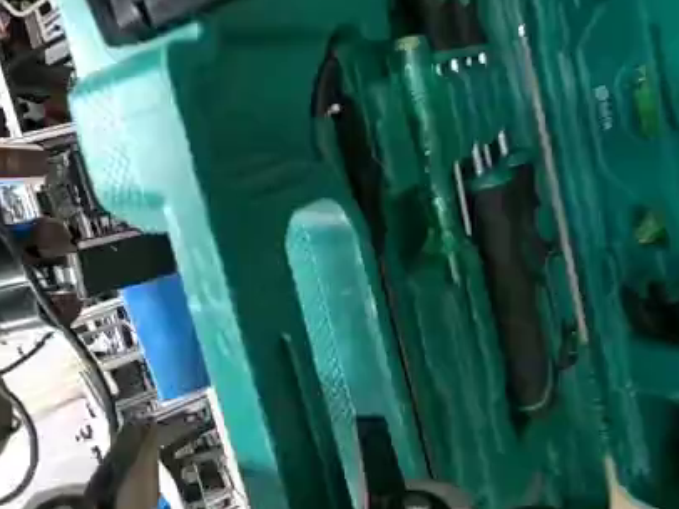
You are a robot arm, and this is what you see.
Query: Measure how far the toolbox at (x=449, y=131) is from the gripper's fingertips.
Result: 106 mm
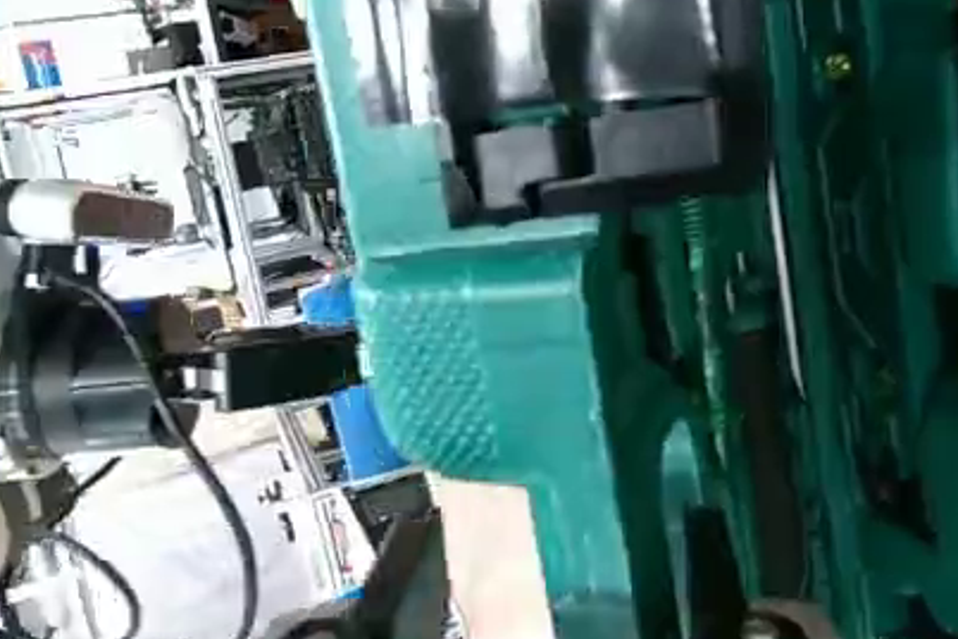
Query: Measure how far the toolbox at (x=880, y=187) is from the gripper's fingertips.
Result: 203 mm
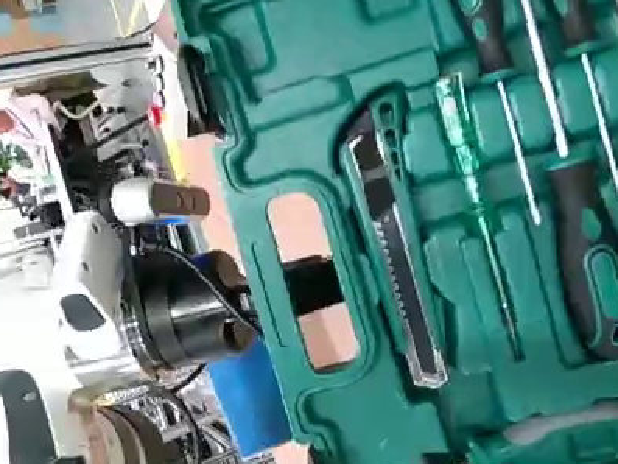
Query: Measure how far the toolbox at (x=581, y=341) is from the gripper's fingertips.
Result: 213 mm
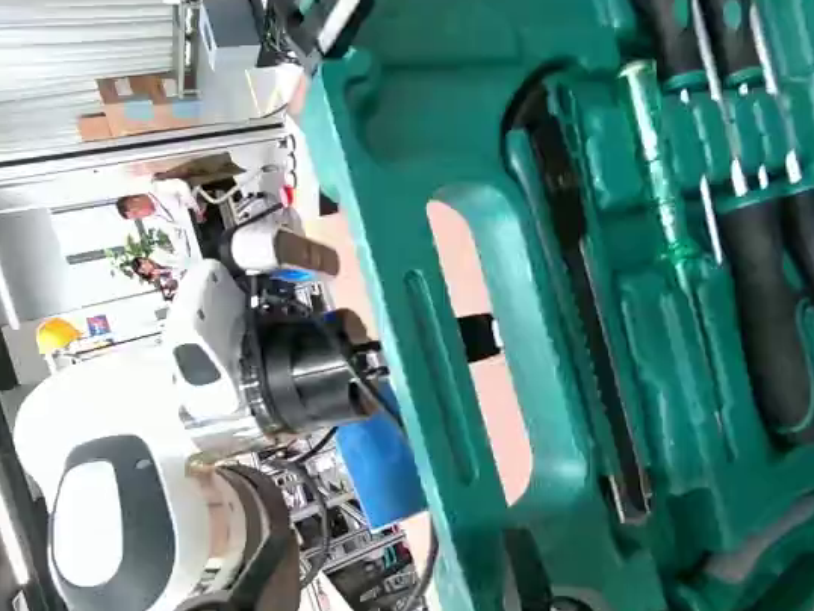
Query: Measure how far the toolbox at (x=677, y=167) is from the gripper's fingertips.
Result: 146 mm
